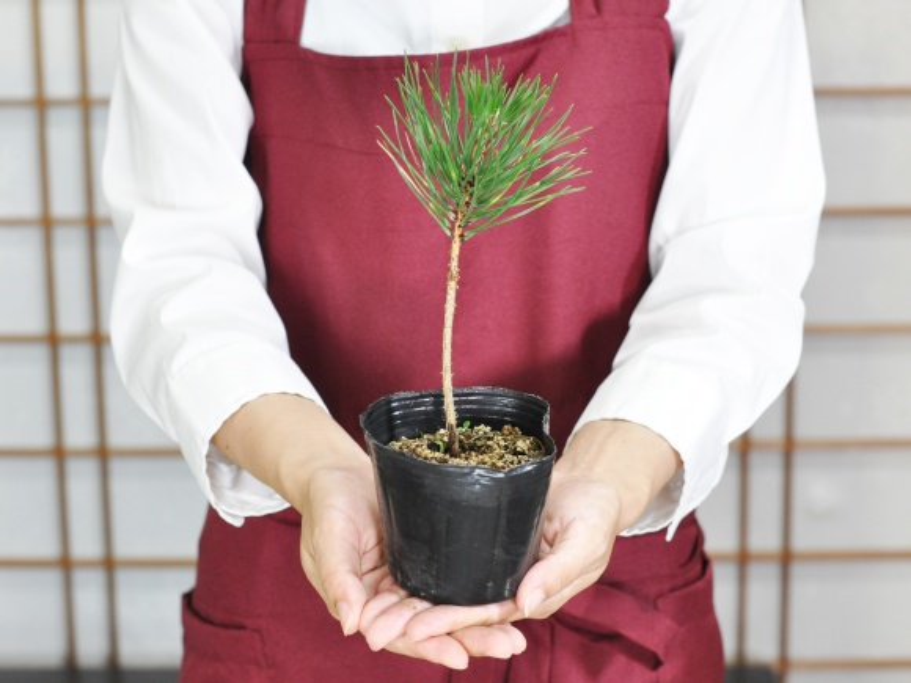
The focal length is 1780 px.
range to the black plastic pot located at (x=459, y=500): 876 millimeters
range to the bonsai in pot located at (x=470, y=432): 937 millimeters
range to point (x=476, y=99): 880 millimeters
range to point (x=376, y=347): 1168 millimeters
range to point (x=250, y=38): 1192 millimeters
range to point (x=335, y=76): 1173 millimeters
